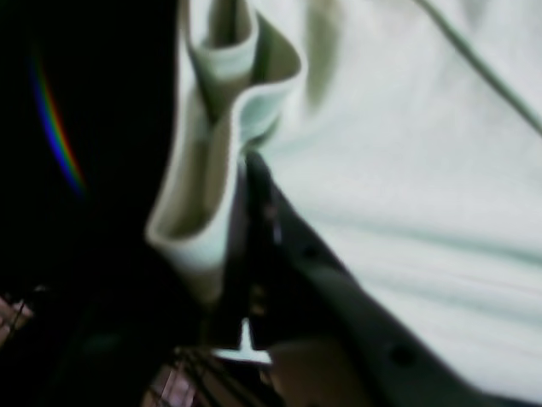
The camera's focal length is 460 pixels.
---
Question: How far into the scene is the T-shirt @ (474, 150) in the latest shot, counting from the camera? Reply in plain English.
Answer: About 17.0 cm from the camera.

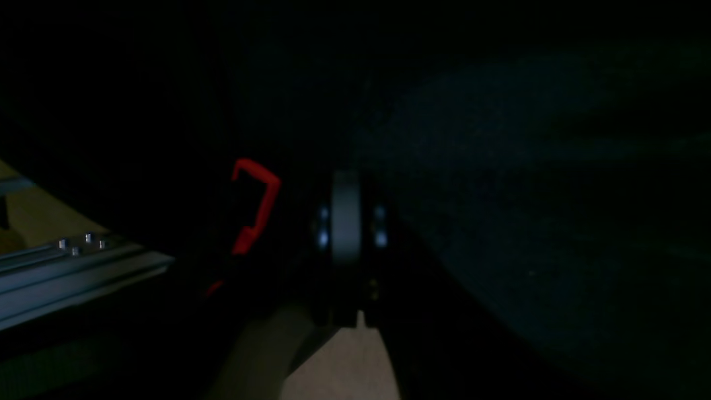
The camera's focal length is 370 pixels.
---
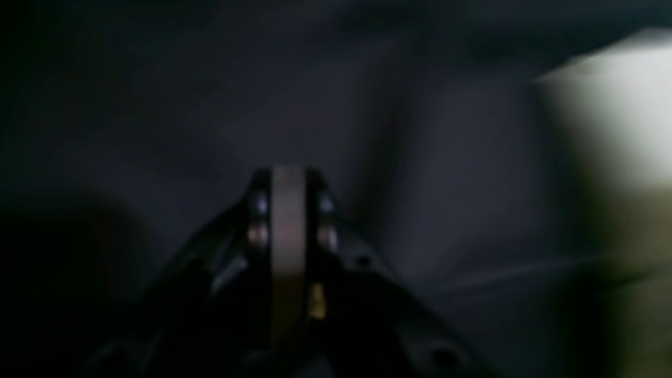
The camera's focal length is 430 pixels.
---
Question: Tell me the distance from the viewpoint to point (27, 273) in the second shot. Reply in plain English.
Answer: Approximately 34.5 cm.

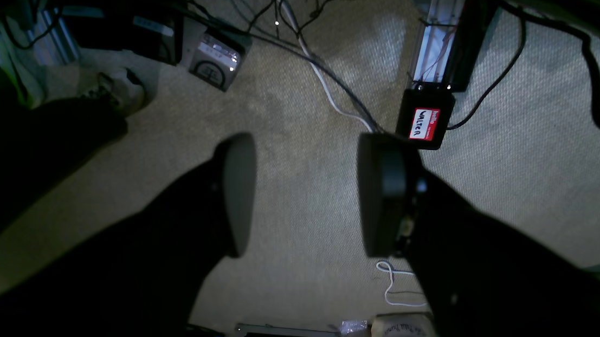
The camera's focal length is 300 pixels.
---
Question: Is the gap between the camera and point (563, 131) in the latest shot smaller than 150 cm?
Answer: Yes.

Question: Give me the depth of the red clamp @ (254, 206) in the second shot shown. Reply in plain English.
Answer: Its depth is about 19.4 cm.

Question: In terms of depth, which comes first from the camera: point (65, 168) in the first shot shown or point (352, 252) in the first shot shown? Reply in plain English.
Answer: Point (65, 168) in the first shot shown is closer.

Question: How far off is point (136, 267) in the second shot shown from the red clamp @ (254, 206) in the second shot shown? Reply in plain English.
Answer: It comes to 32.2 cm.

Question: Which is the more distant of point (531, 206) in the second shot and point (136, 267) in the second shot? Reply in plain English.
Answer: My answer is point (136, 267) in the second shot.

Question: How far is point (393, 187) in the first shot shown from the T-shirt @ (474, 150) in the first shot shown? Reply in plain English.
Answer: 3.5 cm or so.

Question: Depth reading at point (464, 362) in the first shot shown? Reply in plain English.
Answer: Depth: 17.0 cm.

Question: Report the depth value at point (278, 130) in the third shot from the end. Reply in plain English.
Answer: I'd say 19.2 cm.

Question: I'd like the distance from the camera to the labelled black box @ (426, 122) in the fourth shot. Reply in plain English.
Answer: Roughly 58.8 cm.

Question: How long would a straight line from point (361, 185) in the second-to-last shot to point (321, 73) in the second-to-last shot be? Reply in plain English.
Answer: They're about 4.8 cm apart.

